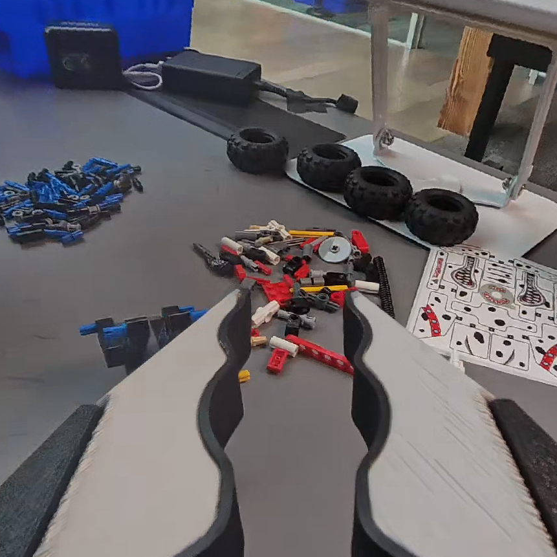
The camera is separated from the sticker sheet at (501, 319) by 34 centimetres.
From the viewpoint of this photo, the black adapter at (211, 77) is 64 centimetres away.
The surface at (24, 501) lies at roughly 7 centimetres from the camera.
